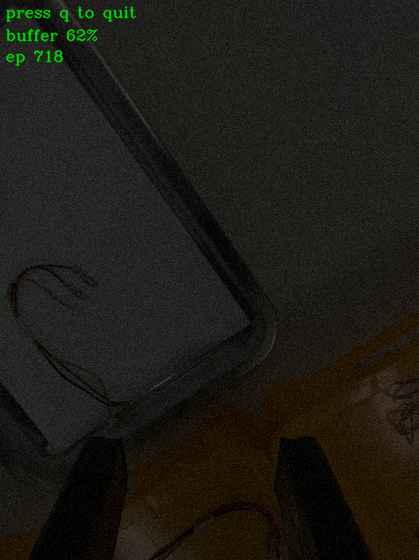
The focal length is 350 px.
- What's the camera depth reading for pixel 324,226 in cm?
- 29.0cm from the camera.
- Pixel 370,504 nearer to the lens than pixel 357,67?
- no
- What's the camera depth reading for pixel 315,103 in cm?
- About 27.3cm from the camera.
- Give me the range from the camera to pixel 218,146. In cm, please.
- 27.6cm from the camera.
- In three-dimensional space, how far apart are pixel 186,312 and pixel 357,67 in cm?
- About 23.9cm, straight-line.
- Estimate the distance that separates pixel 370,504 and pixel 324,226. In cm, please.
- Straight line: 27.4cm.
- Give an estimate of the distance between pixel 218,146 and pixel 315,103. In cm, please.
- approx 8.5cm
